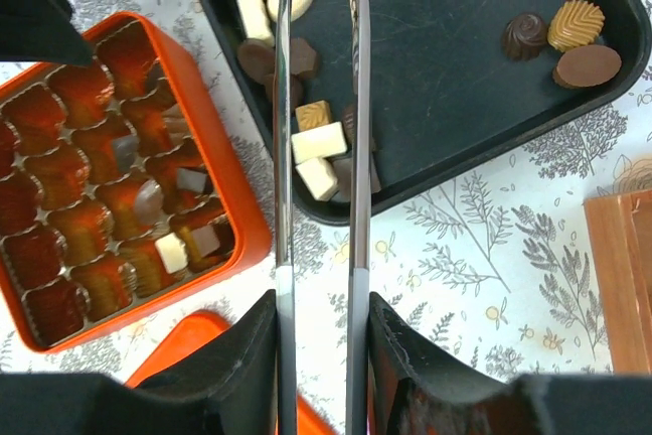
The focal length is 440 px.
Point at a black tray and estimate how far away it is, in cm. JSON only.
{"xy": [465, 103], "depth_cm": 29.5}
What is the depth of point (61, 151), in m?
0.314
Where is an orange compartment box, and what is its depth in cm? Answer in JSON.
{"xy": [56, 145], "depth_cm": 30.9}
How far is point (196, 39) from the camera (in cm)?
33.0
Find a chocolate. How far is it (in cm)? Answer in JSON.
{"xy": [524, 35], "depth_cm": 27.1}
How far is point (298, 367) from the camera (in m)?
0.326
